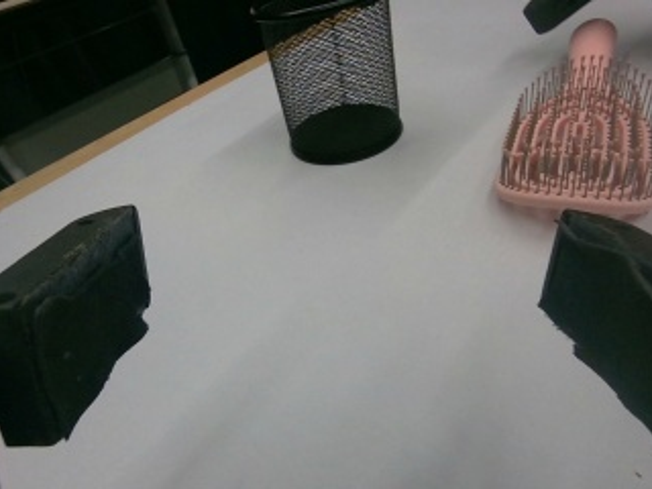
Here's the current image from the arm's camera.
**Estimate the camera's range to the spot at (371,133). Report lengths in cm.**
approximately 29.4 centimetres

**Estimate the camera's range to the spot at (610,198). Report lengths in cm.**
approximately 20.2 centimetres

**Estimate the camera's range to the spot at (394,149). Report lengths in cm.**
approximately 30.3 centimetres

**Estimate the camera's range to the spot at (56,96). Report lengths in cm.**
approximately 152.0 centimetres

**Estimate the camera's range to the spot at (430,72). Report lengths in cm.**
approximately 39.7 centimetres

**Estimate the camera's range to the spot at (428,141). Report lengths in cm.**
approximately 30.2 centimetres

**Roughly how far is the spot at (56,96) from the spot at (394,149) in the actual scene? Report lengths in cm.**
approximately 164.2 centimetres

